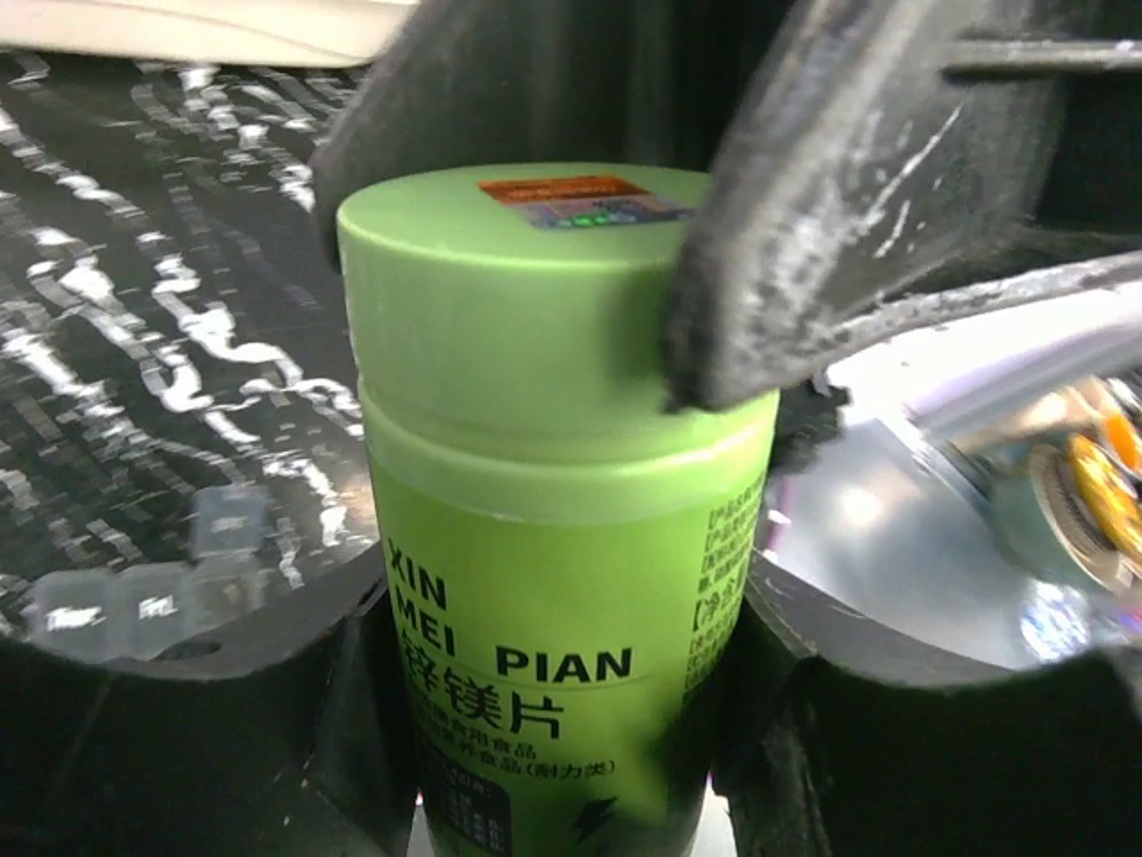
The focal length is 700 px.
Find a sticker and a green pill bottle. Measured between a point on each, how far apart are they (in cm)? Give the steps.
Sticker: at (584, 200), depth ≈ 8.0 cm
Green pill bottle: at (568, 525), depth ≈ 7.5 cm
Offset in the image plane ≈ 3.7 cm
Depth offset = 8.0 - 7.5 = 0.5 cm
Straight-line distance = sqrt(offset in the image plane^2 + depth offset^2) = sqrt(3.7^2 + 0.5^2) = 3.7 cm
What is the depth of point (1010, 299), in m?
0.07
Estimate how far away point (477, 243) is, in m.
0.06
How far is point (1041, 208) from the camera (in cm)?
7.5
